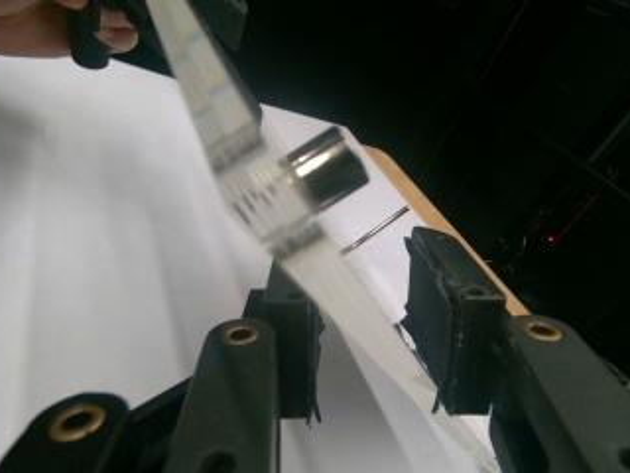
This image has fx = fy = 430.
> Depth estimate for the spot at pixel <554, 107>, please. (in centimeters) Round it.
148 centimeters.
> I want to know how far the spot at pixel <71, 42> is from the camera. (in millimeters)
305 millimeters.
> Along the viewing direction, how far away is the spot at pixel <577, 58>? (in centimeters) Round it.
141 centimeters.
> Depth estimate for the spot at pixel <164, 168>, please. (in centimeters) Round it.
40 centimeters.
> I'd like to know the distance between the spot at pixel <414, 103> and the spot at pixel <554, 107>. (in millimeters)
573 millimeters.
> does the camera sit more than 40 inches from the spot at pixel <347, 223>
No.
